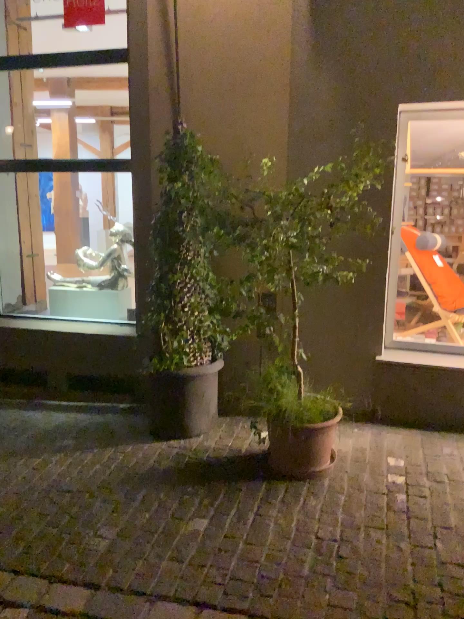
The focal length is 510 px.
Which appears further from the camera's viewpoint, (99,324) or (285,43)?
(99,324)

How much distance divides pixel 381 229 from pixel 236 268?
105 centimetres

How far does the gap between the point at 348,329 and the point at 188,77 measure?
2.21 m

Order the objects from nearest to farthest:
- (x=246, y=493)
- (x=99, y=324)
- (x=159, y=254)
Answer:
(x=246, y=493) → (x=159, y=254) → (x=99, y=324)

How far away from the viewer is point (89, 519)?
8.85 feet

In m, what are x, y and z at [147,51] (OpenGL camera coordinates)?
(-0.62, 1.88, -3.84)

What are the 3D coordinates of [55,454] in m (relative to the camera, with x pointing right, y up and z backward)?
(-1.16, -1.00, -3.40)

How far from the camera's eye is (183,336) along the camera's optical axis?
3.48 meters

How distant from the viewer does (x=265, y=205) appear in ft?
8.46

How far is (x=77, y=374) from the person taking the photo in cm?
451

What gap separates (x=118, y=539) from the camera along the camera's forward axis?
2.53 metres

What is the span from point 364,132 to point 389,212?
60 centimetres

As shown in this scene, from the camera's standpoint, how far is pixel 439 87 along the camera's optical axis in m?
3.40

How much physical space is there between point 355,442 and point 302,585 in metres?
1.35

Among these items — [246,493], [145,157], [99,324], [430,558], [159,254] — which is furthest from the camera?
[99,324]

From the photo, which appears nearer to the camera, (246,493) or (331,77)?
(246,493)

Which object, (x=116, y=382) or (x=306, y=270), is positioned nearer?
(x=306, y=270)

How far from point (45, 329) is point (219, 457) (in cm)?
215

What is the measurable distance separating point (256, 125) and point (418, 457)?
2.52 meters

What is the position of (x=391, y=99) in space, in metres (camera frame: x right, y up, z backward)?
(1.09, 1.38, -3.48)

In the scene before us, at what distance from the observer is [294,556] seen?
2373 millimetres

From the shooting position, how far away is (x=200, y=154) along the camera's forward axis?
3.46m

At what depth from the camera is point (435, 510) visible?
270cm
